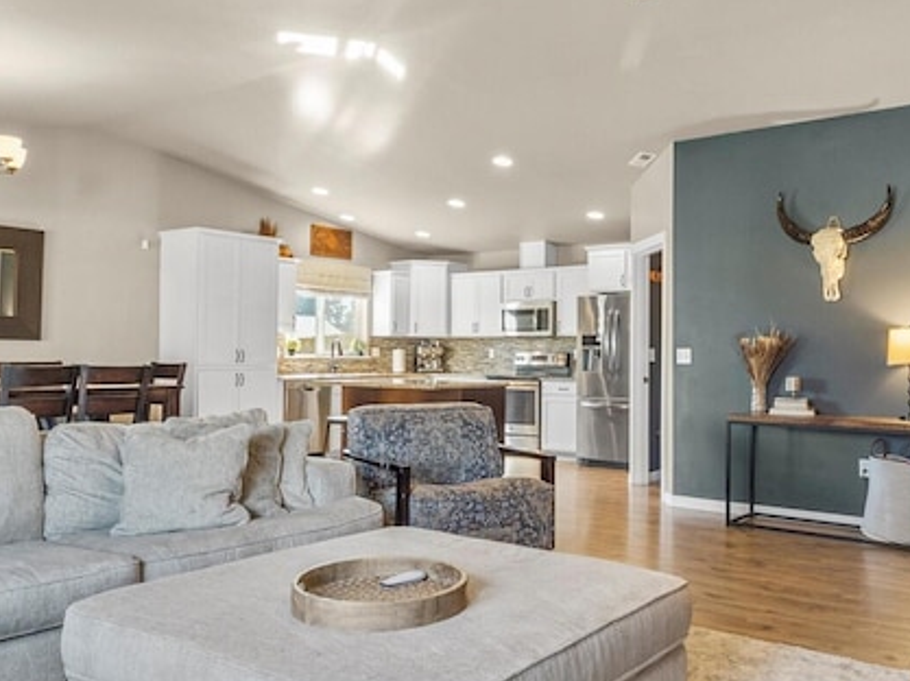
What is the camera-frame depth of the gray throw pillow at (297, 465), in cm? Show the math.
Edges: (295, 421), (296, 510)
True span parallel to the image plane ~ 38.0 cm
Apparent span = sqrt((296 - 295)**2 + (510 - 421)**2) = 89 px
Focal length ~ 800 px
Depth = focal length * true span / apparent span = 800 * 38.0 / 89 = 341.6 cm
